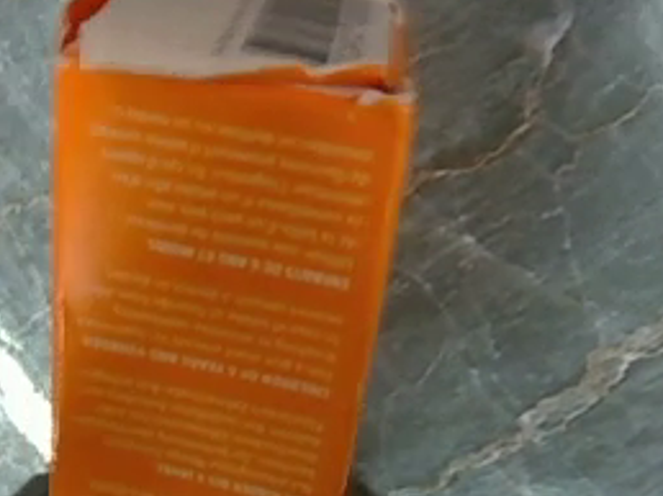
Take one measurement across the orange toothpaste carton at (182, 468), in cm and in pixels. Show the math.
Actual span ≈ 3.2 cm
Opposite edges: (55, 468), (348, 470)
Span in pixels = sqrt((348 - 55)^2 + (470 - 468)^2) = 293 px
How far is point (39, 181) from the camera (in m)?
0.138
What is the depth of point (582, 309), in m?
0.128
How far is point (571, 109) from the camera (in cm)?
11.6
